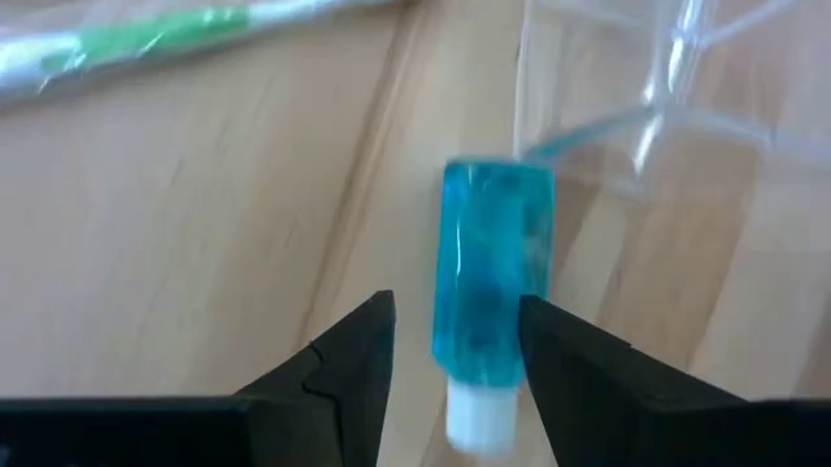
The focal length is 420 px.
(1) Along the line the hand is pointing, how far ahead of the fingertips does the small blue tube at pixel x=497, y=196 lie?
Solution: 1.9 cm
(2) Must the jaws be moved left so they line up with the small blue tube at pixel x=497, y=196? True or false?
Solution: false
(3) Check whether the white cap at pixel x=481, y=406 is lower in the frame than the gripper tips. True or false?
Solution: true
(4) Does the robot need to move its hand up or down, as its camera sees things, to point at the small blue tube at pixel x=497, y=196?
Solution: up
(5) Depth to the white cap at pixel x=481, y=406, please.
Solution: 12.5 cm
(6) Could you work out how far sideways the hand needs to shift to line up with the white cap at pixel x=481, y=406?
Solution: right by 0.8 cm
